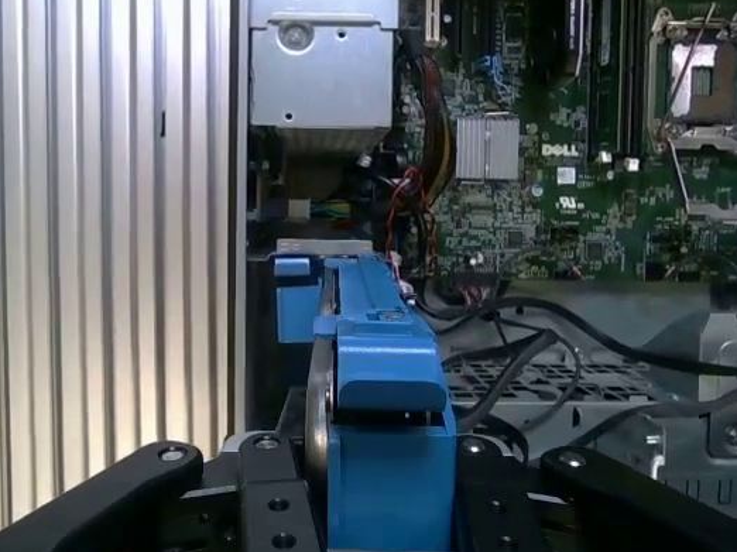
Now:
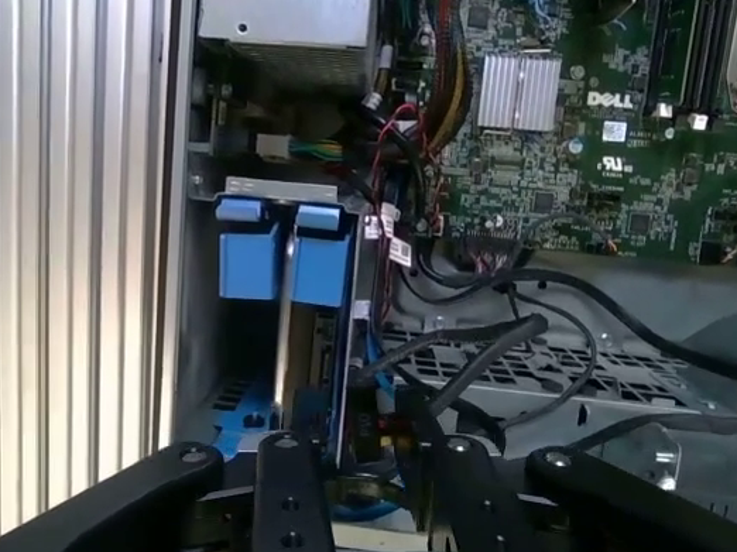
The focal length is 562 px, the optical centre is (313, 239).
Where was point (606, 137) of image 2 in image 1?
[560, 181]
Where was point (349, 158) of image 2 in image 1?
[356, 214]
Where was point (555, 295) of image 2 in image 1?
[532, 318]
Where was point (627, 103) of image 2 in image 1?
[573, 152]
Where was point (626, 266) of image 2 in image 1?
[586, 288]
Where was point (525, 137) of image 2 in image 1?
[495, 185]
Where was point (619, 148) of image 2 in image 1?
[571, 189]
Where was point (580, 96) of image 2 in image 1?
[536, 148]
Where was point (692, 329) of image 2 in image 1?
[648, 336]
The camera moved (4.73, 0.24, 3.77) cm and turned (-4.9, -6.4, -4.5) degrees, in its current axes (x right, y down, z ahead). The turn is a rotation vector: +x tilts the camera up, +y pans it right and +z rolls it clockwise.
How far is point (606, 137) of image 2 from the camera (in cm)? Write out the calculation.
Same point in image 1: (560, 181)
Lens distortion: small
With the camera's turn undone = (560, 181) rotated by (4.9, 6.4, 4.5) degrees = (649, 151)
Parallax in x = 649 - 606 = 43 px
Pixels from centre = 649 - 313 = 336 px
Depth = (focal length * move right - pixels from centre * move ahead) / parallax = (562 * 4.73 - 336 * 3.77) / 43 = (2658.26 - 1266.72) / 43 = 1391.54 / 43 = 32.4 cm
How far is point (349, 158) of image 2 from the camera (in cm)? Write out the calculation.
Same point in image 1: (356, 214)
Lens distortion: small
With the camera's turn undone = (356, 214) rotated by (4.9, 6.4, 4.5) degrees = (424, 171)
Parallax in x = 424 - 349 = 75 px
Pixels from centre = 424 - 313 = 111 px
Depth = (focal length * move right - pixels from centre * move ahead) / parallax = (562 * 4.73 - 111 * 3.77) / 75 = (2658.26 - 418.47) / 75 = 2239.79 / 75 = 29.9 cm
